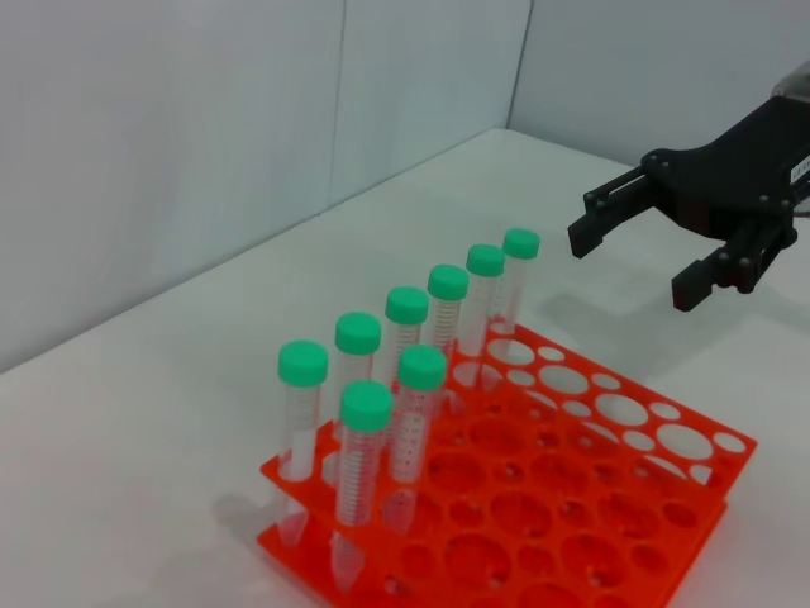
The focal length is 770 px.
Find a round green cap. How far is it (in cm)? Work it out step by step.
Position in the image: (367, 402)
Opposite edges: (341, 407), (392, 407)
Size in pixels = 392 - 341 = 51 px
Actual size ~ 2.0 cm
Depth = focal length * actual size / size in pixels = 770 * 2.0 / 51 = 30.2 cm
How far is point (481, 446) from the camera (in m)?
0.393
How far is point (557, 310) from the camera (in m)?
0.611
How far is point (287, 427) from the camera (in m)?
0.325
